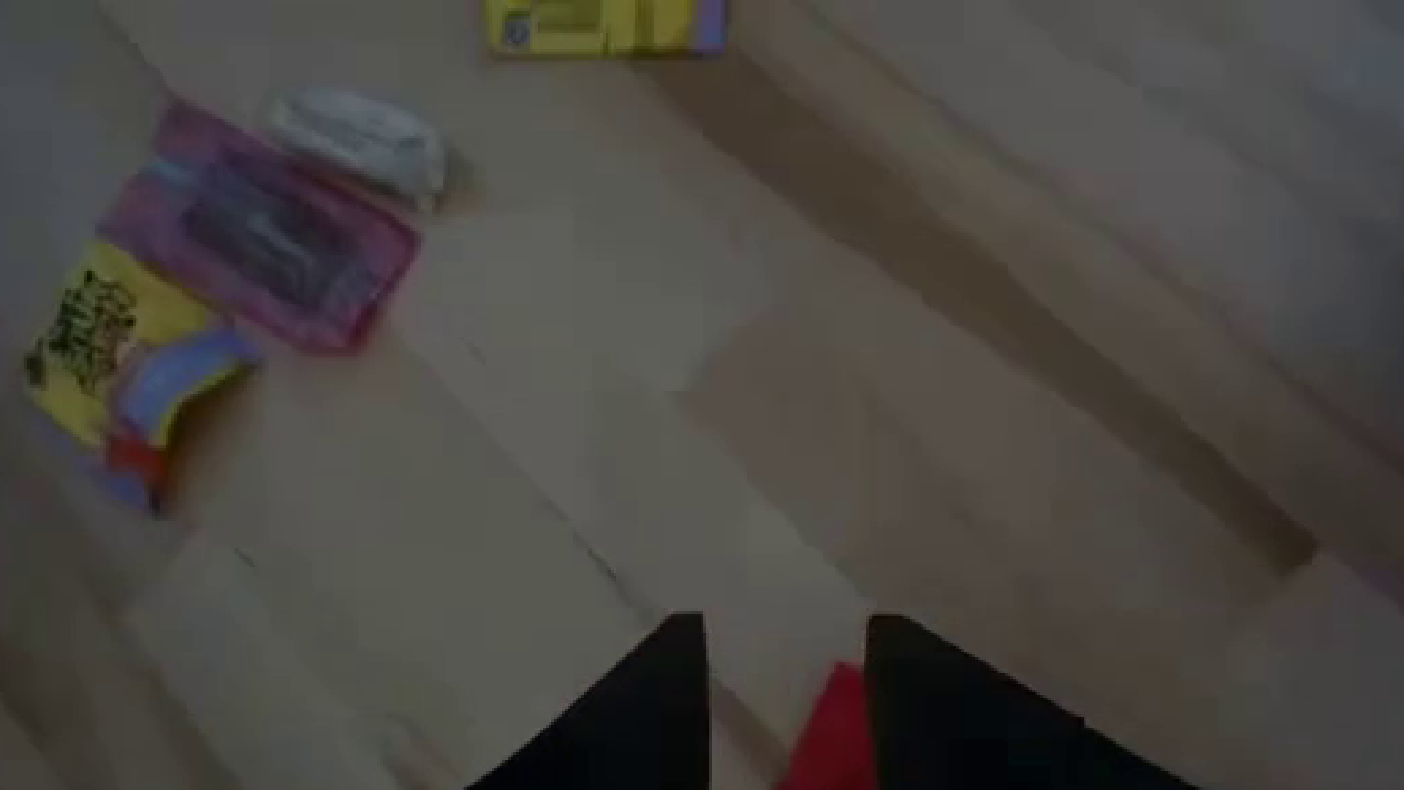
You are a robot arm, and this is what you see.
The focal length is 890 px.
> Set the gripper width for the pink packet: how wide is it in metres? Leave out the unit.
0.053
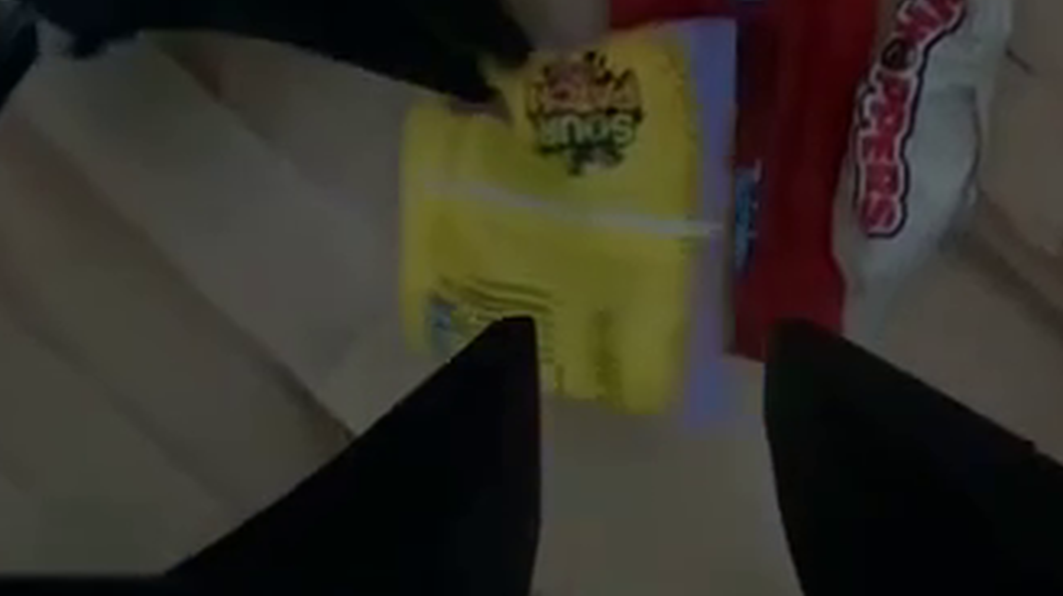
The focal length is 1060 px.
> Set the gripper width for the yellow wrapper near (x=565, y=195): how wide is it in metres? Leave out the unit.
0.069
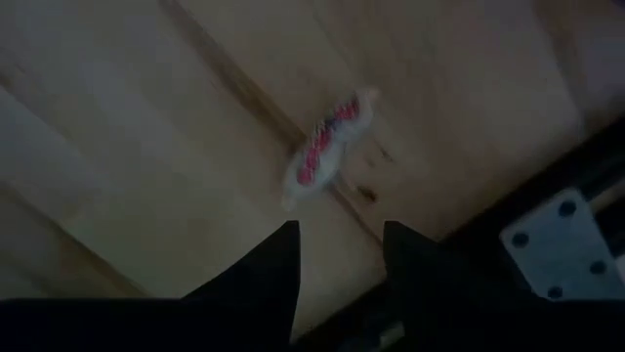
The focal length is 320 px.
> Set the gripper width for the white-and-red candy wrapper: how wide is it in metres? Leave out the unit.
0.020
